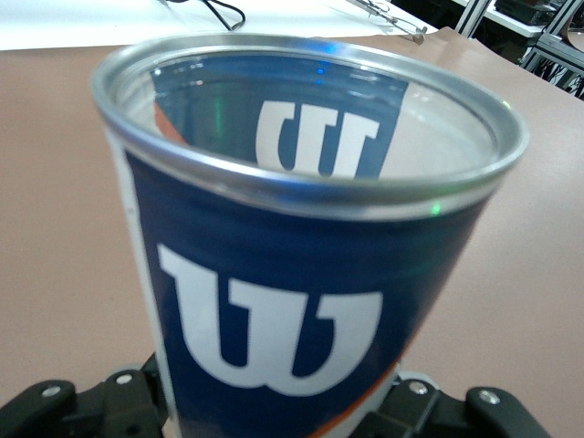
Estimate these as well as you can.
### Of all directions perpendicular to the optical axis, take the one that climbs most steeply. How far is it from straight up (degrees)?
Roughly 44°

